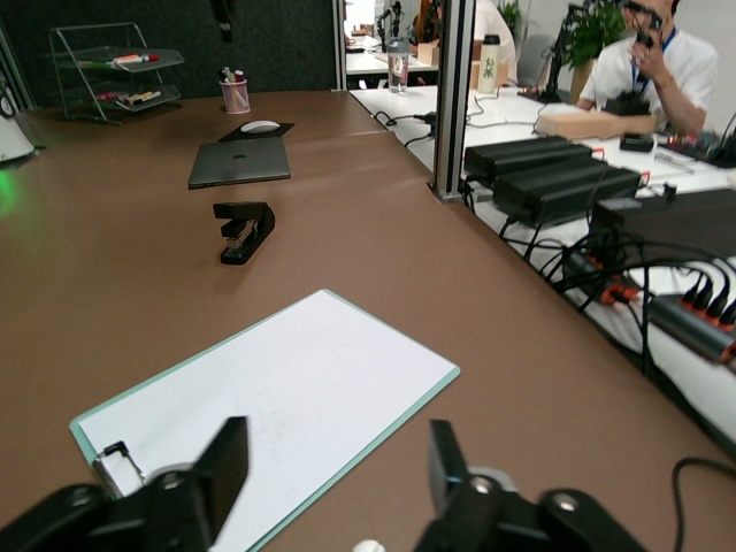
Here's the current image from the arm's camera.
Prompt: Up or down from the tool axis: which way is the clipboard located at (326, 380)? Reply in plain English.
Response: You'd move down.

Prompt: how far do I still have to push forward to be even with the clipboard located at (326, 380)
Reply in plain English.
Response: It's 28 cm.

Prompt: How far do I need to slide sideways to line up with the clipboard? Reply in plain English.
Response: Maybe 3 cm left.

